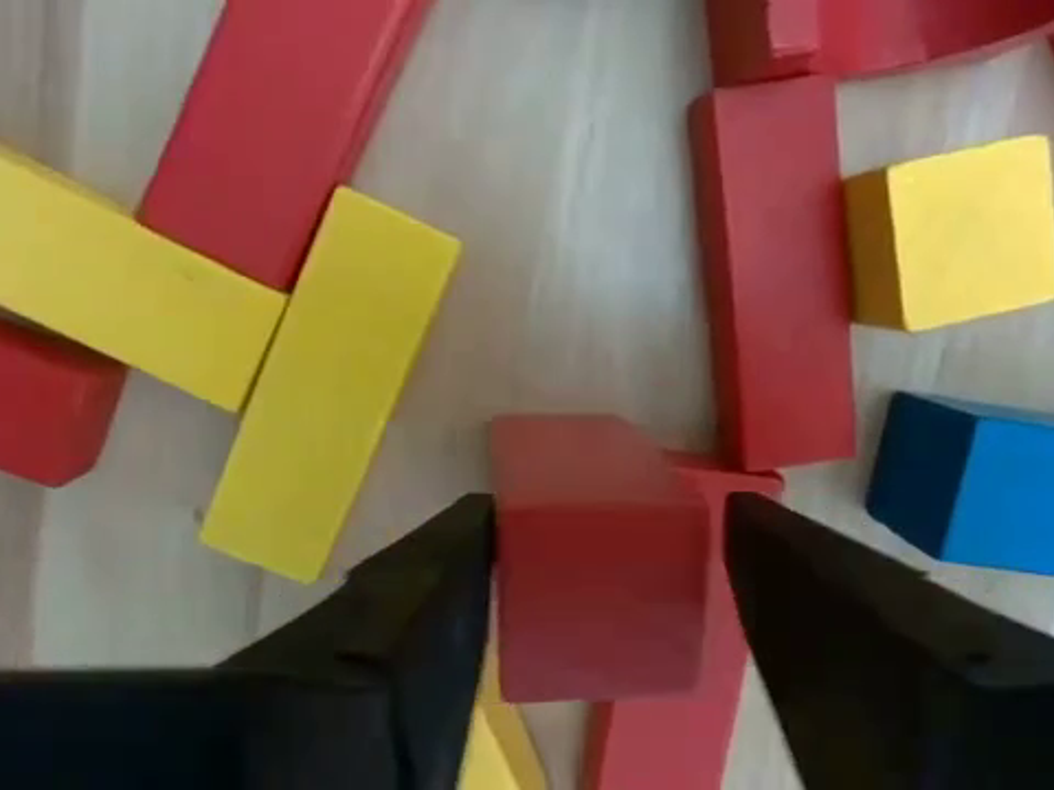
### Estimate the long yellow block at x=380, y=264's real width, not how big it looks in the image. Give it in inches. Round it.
Approx. 1 in

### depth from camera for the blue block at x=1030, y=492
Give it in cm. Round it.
Approx. 14 cm

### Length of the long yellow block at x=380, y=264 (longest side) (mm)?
Approx. 75 mm

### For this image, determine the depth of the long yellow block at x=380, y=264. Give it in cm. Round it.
Approx. 13 cm

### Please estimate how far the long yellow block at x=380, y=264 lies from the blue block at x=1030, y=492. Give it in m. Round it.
Approx. 0.13 m

